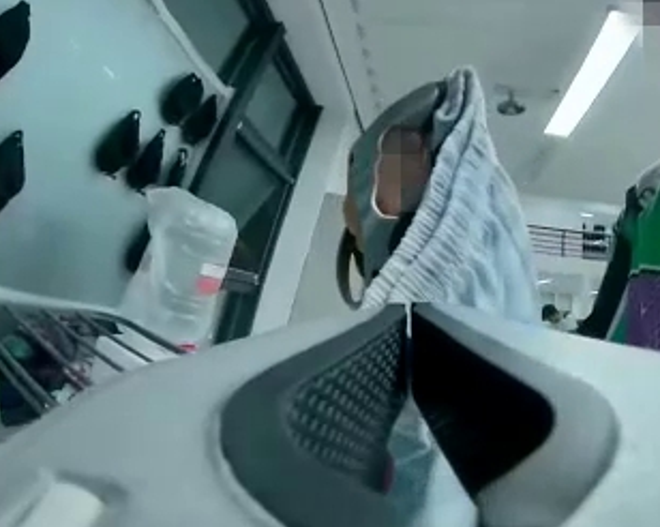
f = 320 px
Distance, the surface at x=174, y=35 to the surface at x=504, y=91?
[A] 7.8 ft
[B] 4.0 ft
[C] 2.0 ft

[A] 7.8 ft

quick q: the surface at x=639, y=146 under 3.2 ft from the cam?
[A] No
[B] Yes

[A] No

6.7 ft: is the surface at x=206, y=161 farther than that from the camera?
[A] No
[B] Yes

[A] No

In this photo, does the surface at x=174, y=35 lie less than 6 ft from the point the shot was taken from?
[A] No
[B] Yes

[B] Yes

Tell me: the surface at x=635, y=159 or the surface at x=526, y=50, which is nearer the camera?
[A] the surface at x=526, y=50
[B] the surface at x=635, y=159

[A] the surface at x=526, y=50

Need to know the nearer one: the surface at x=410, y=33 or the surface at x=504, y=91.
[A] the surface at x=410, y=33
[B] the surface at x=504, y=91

[A] the surface at x=410, y=33

